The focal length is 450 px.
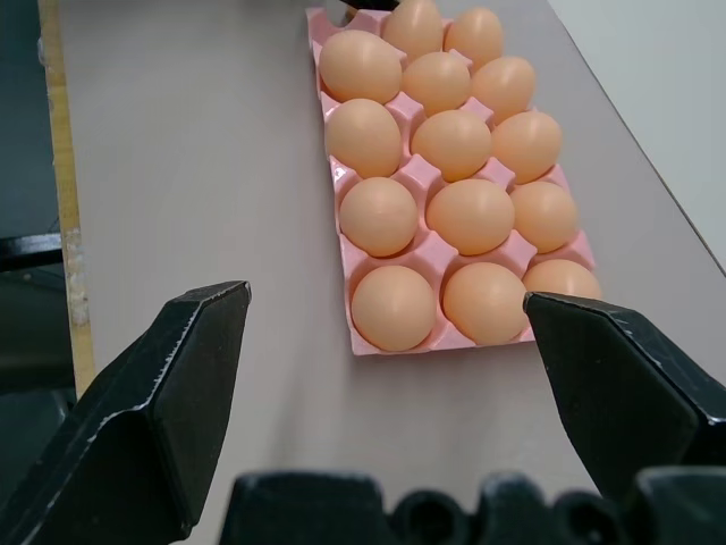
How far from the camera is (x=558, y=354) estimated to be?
0.296 feet

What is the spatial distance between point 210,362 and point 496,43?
0.969 feet

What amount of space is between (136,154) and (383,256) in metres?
0.150

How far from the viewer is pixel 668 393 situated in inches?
2.41

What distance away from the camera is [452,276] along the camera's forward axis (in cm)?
22.3

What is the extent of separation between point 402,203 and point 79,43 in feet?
0.748

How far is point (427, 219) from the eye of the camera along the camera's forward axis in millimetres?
233

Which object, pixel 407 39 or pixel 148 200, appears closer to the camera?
pixel 148 200

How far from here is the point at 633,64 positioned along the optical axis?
0.375m

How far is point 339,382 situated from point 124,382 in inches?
6.36

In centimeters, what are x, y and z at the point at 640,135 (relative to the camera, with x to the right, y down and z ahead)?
(21.3, -10.3, 33.6)

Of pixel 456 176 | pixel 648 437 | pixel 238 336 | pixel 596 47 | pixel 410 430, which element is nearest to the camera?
pixel 648 437

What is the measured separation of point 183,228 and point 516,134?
18.9 cm

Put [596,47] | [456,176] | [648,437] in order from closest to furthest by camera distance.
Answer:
[648,437]
[456,176]
[596,47]

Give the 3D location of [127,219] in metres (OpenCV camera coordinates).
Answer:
(-0.119, -0.027, 0.230)

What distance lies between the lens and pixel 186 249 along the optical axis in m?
0.230

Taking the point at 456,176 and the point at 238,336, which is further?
the point at 456,176

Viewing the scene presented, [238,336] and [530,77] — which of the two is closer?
[238,336]

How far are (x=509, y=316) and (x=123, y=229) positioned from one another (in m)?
0.194

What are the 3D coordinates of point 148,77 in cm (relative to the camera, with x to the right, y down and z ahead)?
(-12.8, -11.8, 27.1)

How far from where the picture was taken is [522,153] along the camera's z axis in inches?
9.84

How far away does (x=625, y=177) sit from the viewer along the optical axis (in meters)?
0.313

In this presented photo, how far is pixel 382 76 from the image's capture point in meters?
0.244
